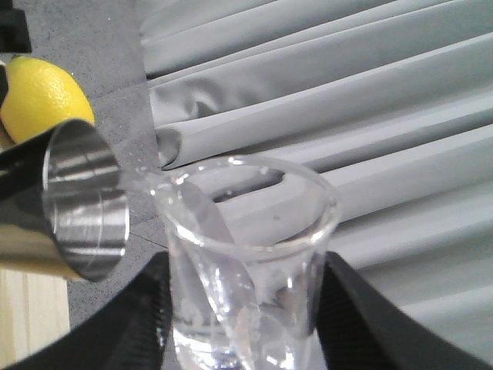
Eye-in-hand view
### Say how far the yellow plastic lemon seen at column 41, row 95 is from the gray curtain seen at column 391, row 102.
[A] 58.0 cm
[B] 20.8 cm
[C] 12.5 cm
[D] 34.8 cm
A

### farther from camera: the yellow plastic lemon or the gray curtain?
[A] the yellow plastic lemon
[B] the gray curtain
B

